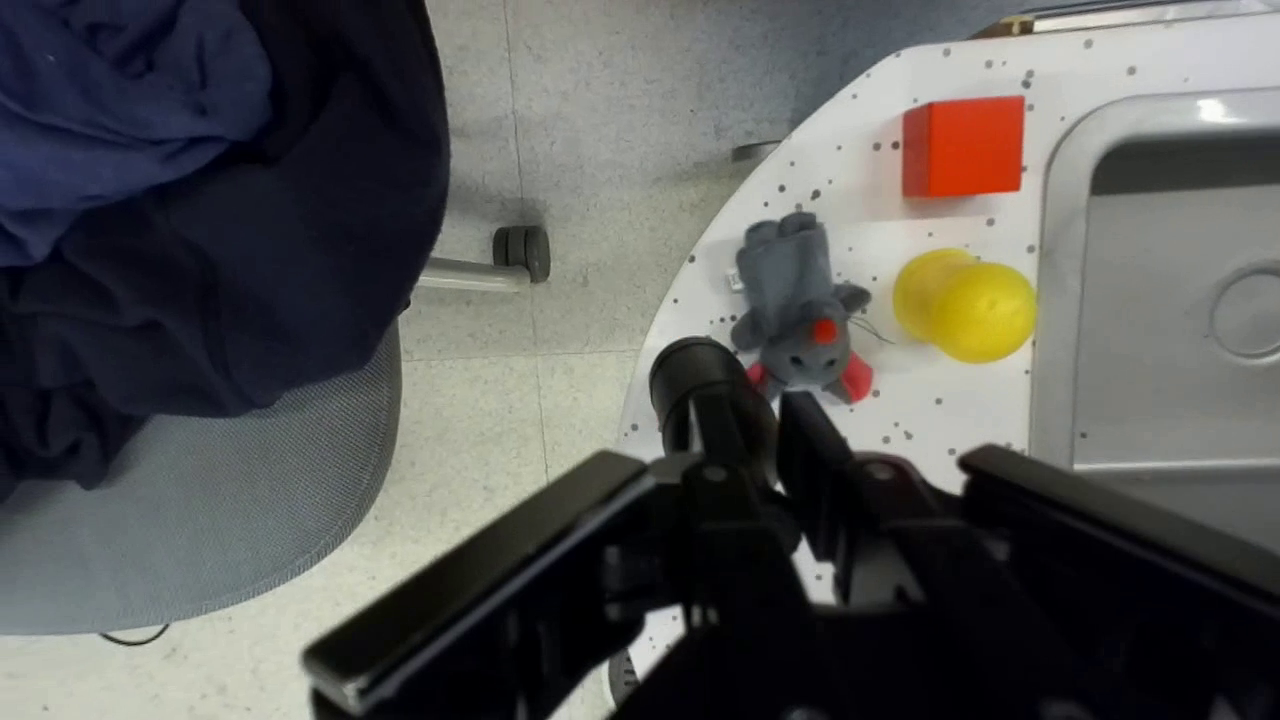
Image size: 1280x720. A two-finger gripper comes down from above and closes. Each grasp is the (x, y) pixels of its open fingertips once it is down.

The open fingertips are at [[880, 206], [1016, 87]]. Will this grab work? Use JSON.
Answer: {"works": true}

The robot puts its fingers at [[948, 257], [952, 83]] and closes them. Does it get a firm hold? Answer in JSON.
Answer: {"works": false, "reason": "blocked"}

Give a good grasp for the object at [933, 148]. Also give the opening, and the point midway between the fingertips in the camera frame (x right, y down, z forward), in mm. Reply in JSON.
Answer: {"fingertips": [[873, 155], [1028, 146]], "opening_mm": 51, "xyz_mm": [105, -71, 248]}

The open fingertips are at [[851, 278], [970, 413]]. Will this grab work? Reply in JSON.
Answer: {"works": false, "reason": "slips"}

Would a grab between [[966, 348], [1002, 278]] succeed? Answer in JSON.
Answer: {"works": false, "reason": "too_narrow"}

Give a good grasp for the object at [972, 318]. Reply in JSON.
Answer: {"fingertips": [[919, 374], [991, 228]]}

